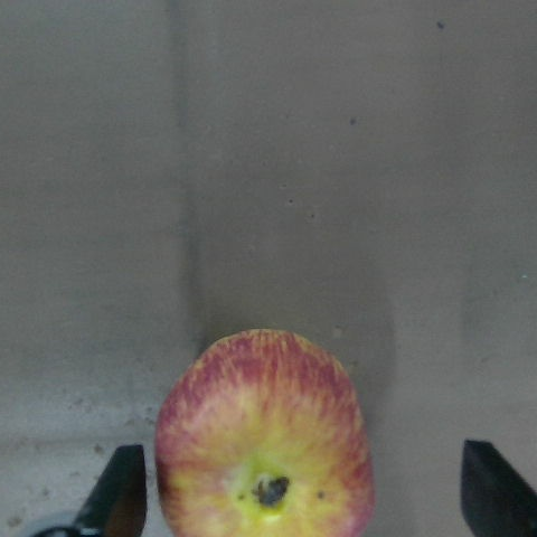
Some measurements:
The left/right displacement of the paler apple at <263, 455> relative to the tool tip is 1.1 centimetres to the left.
